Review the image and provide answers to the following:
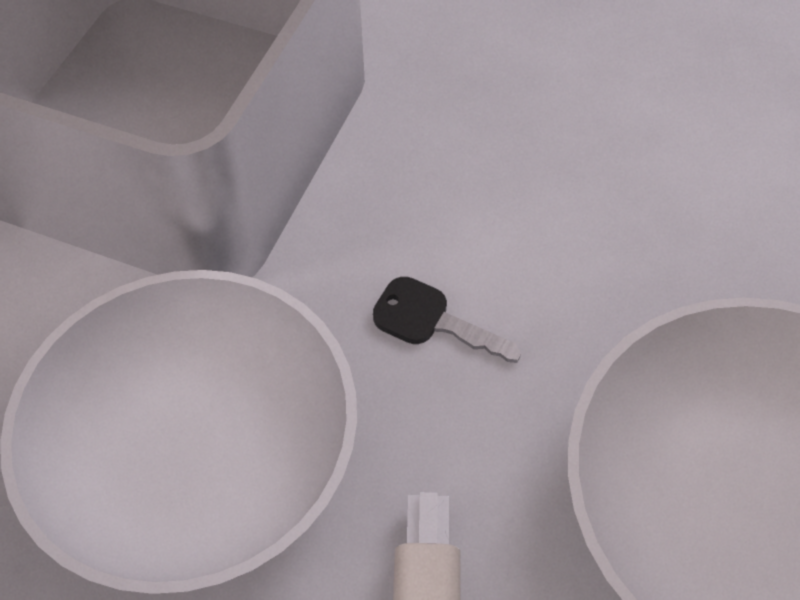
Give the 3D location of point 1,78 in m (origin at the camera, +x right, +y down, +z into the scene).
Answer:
(-0.140, -0.078, 0.362)

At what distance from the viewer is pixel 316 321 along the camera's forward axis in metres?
0.306

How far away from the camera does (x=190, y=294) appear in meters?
0.318

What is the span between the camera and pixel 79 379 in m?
0.310

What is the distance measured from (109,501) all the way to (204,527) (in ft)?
0.095

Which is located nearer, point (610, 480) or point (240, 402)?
point (610, 480)

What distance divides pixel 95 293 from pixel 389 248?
99 mm

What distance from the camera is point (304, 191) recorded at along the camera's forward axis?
1.185ft

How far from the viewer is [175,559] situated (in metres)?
0.283

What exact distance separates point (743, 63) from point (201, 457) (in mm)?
250

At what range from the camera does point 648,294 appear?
1.107ft

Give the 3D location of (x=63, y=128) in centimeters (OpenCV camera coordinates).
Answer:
(-9.5, -4.8, 29.0)

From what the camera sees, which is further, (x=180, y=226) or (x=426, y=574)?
(x=180, y=226)

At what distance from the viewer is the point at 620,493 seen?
292 mm

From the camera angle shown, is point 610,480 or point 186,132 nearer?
point 610,480

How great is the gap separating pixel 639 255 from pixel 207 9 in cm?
19.3

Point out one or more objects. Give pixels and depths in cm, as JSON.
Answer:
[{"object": "plug", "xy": [427, 553], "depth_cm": 27.9}, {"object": "key", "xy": [432, 317], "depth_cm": 33.0}]

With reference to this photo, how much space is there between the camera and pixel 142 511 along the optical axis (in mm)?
295
